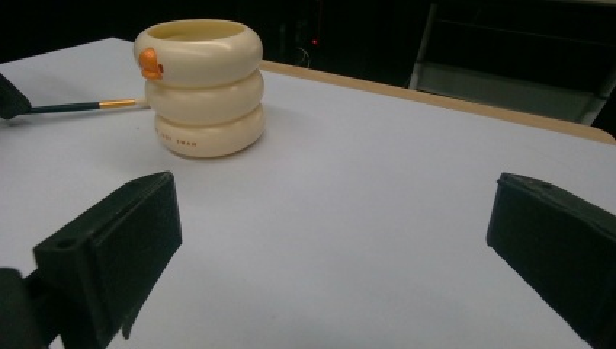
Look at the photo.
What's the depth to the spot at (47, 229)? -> I'd estimate 21.0 centimeters.
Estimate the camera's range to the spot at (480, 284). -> Approximately 18.6 centimeters.
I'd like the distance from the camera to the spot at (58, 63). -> Roughly 46.7 centimeters.
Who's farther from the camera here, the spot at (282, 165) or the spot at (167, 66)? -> The spot at (282, 165), it's more distant.
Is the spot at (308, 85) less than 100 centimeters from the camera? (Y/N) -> Y
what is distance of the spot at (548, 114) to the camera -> It's 141.7 centimeters away.
